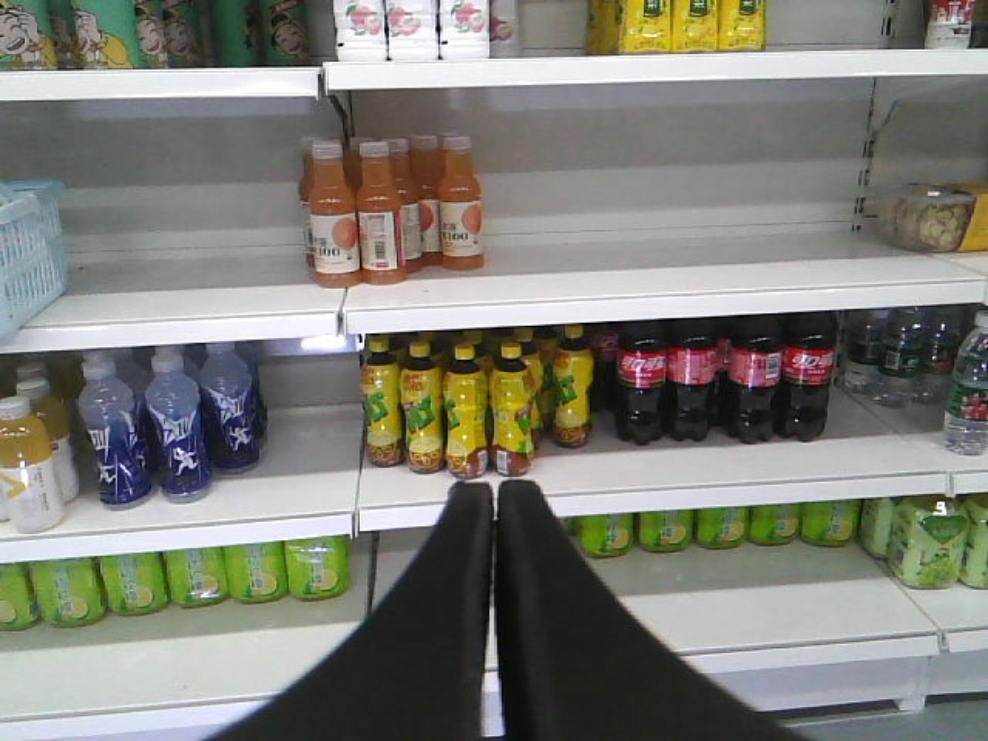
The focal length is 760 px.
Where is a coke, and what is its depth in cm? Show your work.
Position in the image: (800, 397)
Endpoints: (782, 373), (830, 378)
Span in the image = √((830 - 782)² + (378 - 373)²) = 48 px
Physical span ≈ 7.4 cm
Distance from the camera = focal length × physical span / span in the image = 760 × 7.4 / 48 = 117.2 cm
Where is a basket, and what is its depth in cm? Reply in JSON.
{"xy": [33, 253], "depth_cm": 95.7}
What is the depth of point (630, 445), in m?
1.245
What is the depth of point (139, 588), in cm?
124.9
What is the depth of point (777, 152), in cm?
131.2
